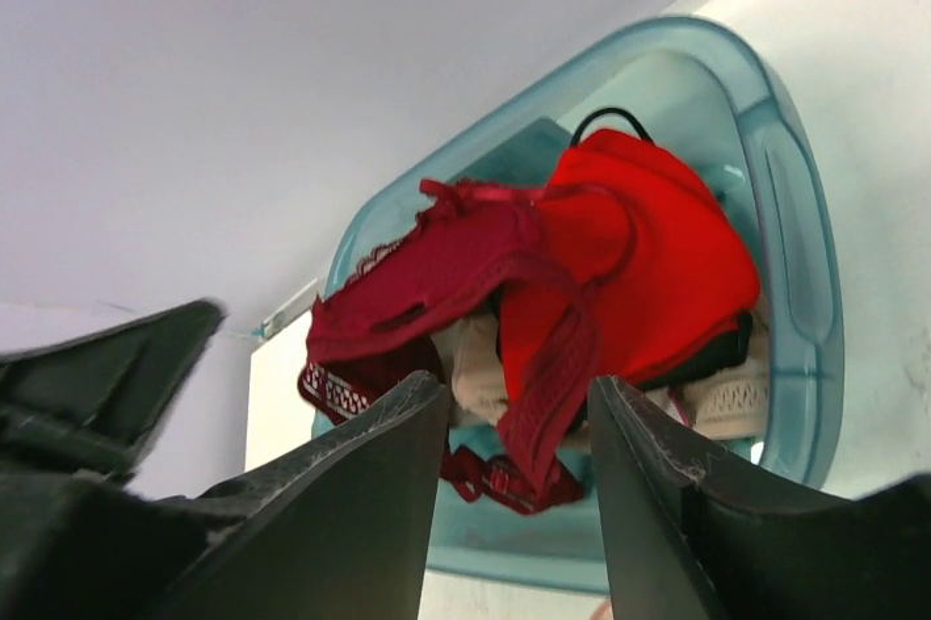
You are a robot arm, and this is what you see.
On which side, left or right, of the fingers is the teal bin at (671, 68)? From what I can see, right.
Would the gripper still be short of the teal bin at (671, 68) after advancing 95 millimeters in the direction it points? Answer yes or no. yes
